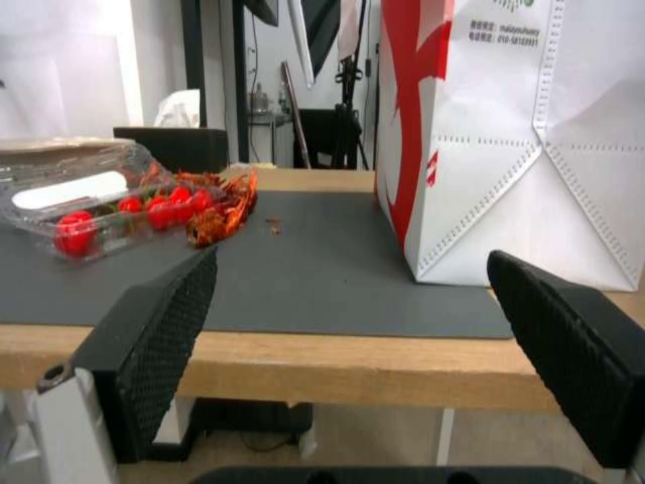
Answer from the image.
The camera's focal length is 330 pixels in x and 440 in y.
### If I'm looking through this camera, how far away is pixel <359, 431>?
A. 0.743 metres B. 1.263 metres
B. 1.263 metres

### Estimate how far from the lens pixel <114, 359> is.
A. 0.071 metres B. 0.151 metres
A. 0.071 metres

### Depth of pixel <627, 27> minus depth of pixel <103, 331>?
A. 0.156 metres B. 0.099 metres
A. 0.156 metres

